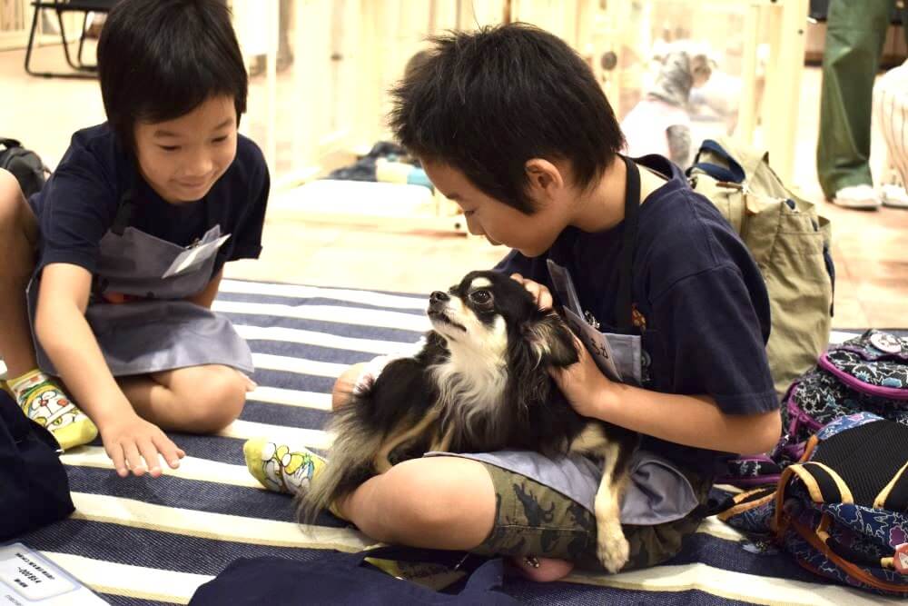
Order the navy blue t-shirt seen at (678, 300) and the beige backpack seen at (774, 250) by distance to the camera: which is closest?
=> The navy blue t-shirt, by the look of it.
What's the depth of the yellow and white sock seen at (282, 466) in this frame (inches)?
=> Its depth is about 69.2 in.
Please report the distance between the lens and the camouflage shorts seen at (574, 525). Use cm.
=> It's roughly 160.0 cm from the lens.
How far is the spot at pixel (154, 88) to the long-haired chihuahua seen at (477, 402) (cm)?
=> Best guess: 49.4 cm.
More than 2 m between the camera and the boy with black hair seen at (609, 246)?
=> No.
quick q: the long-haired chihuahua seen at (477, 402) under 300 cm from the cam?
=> Yes.
